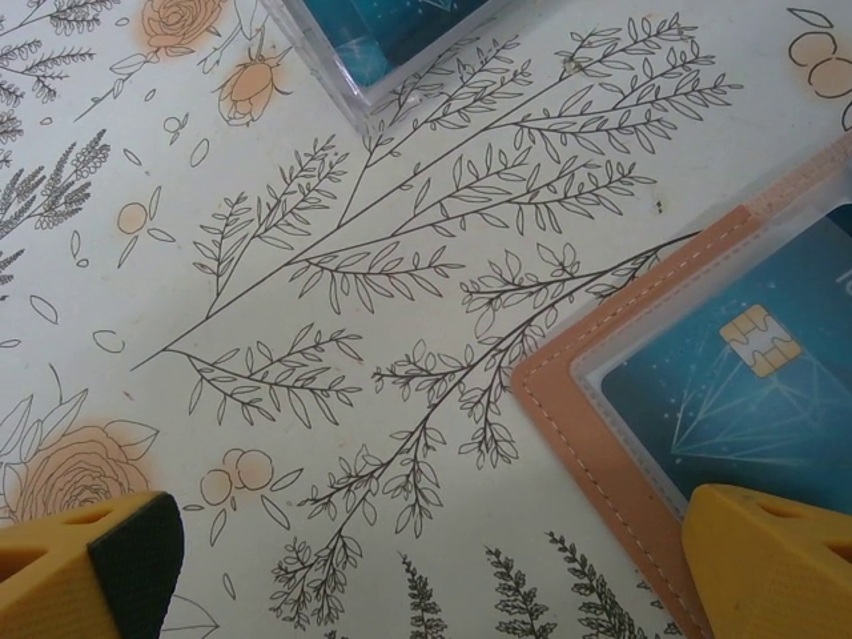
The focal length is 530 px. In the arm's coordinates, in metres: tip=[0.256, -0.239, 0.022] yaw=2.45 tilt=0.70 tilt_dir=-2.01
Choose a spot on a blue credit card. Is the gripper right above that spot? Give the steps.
Blue credit card: at (735, 398)
Going straight down, the gripper lands at: (448, 504)
Offset right in the image ~ 0.055 m
Offset up in the image ~ 0.020 m
Image right, in the arm's axes = (cos(yaw), sin(yaw)) = (cos(2.45), sin(2.45)) = (-0.770, 0.638)
Image up, in the arm's axes = (-sin(yaw), cos(yaw)) = (-0.638, -0.770)
Move = offset right * image right + offset up * image up = 0.055 * (-0.770, 0.638) + 0.020 * (-0.638, -0.770) = (-0.055, 0.020) m
Goal = tip + move = (0.256, -0.239) + (-0.055, 0.020) = (0.201, -0.219) m
Length of the move = sqrt((-0.055)**2 + 0.020**2) = 0.059 m
Lined up (within 0.02 m)? 0.059 >= 0.02, so no
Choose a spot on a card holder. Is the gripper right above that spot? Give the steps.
Card holder: at (631, 502)
Going straight down, the gripper lands at: (448, 504)
Offset right in the image ~ 0.036 m
Offset up in the image ~ 0.000 m
Image right, in the arm's axes = (cos(yaw), sin(yaw)) = (cos(2.45), sin(2.45)) = (-0.770, 0.638)
Image up, in the arm's axes = (-sin(yaw), cos(yaw)) = (-0.638, -0.770)
Move = offset right * image right + offset up * image up = 0.036 * (-0.770, 0.638) + 0.000 * (-0.638, -0.770) = (-0.028, 0.023) m
Goal = tip + move = (0.256, -0.239) + (-0.028, 0.023) = (0.228, -0.216) m
Length of the move = sqrt((-0.028)**2 + 0.023**2) = 0.036 m
Lined up (within 0.02 m)? 0.036 >= 0.02, so no
